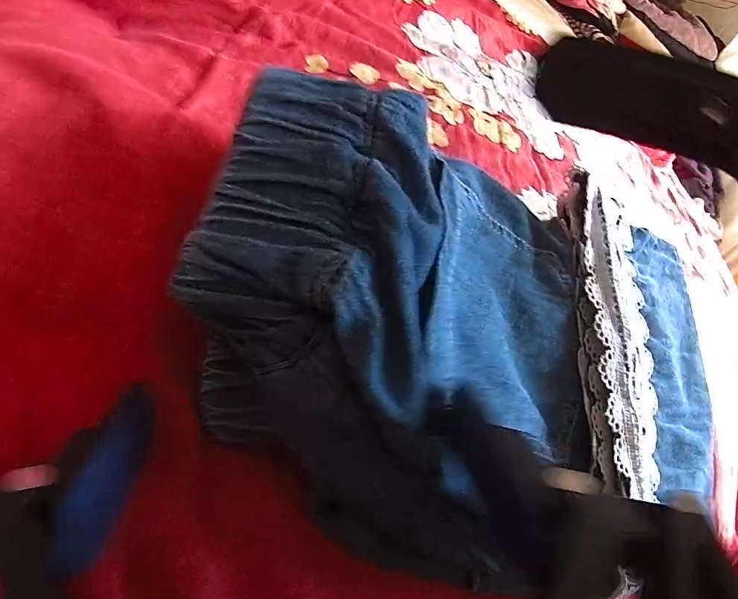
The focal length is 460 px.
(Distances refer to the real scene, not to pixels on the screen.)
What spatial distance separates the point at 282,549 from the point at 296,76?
0.444 feet

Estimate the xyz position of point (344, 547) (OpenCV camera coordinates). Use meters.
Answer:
(-0.005, 0.071, 0.117)

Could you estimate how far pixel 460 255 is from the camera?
0.539 feet

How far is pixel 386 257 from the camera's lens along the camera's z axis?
106 mm

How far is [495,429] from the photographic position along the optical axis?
0.10 meters

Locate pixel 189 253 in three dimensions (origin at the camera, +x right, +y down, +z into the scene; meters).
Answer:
(-0.040, -0.010, 0.096)

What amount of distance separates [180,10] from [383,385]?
0.24 m

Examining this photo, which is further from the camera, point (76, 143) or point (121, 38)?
point (121, 38)

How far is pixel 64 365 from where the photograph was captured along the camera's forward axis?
0.333 ft

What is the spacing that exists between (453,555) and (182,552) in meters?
0.07

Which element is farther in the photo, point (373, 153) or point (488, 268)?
point (488, 268)

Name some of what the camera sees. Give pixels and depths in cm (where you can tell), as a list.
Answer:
- red flowered blanket (2,186): 10.7 cm
- white lace band (614,349)

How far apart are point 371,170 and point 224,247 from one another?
42 mm

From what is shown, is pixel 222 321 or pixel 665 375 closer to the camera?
pixel 222 321

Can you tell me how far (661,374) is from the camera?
0.22m

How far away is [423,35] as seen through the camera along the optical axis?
0.32 m

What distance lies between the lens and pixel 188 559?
0.319ft

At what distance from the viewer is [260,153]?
0.361ft
